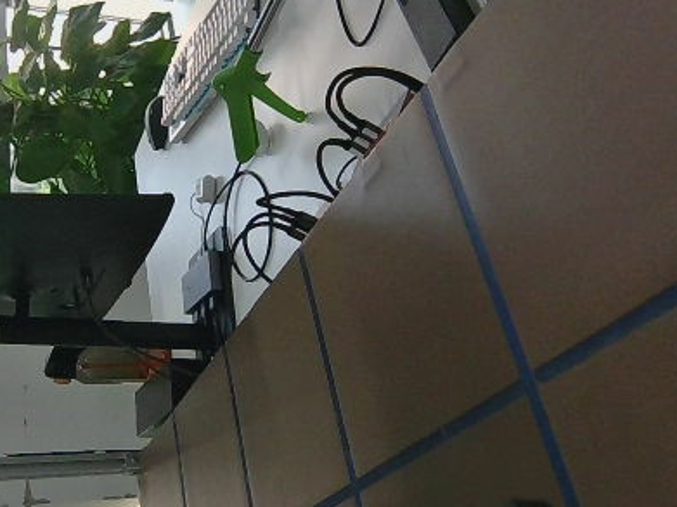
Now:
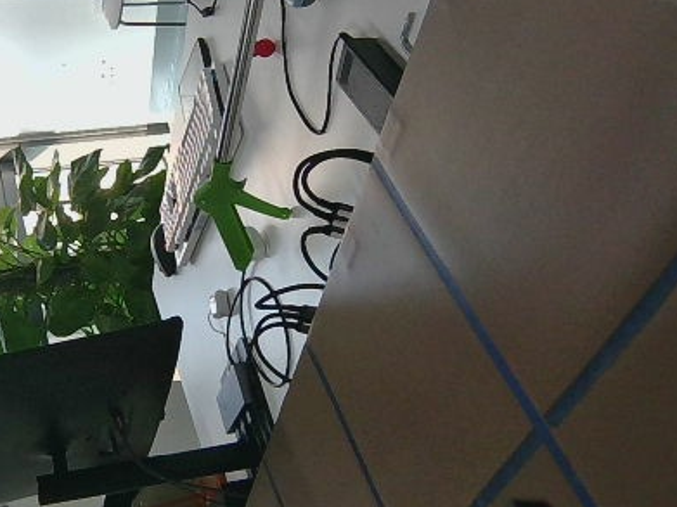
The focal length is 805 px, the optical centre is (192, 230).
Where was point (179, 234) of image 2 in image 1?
[179, 110]
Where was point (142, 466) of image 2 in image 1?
[101, 327]
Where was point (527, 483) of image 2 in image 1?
[498, 428]
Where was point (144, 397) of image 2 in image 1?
[117, 262]
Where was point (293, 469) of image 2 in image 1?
[253, 362]
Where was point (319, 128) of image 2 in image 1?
[359, 40]
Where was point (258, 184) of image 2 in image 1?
[279, 81]
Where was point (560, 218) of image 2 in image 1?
[609, 193]
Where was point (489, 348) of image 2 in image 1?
[495, 297]
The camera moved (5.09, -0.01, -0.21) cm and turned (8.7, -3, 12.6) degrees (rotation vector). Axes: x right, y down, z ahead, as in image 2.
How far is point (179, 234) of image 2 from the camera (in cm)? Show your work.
Same point in image 1: (179, 110)
Lens distortion: small
Corrected for the turn = (179, 110) rotated by (-8.7, 3, -12.6) degrees = (209, 233)
Shift in x = 209 - 179 = 30 px
Pixels from centre = 209 - 192 = 17 px
Depth = (focal length * move right - pixels from centre * move ahead) / shift = (805 * 5.09 - 17 * (-0.21)) / 30 = (4097.45 - (-3.57)) / 30 = 4101.02 / 30 = 136.7 cm
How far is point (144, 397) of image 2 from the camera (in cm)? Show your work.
Same point in image 1: (117, 262)
Lens distortion: small
Corrected for the turn = (117, 262) rotated by (-8.7, 3, -12.6) degrees = (181, 396)
Shift in x = 181 - 144 = 37 px
Pixels from centre = 181 - 192 = -11 px
Depth = (focal length * move right - pixels from centre * move ahead) / shift = (805 * 5.09 - (-11) * (-0.21)) / 37 = (4097.45 - 2.31) / 37 = 4095.14 / 37 = 110.7 cm
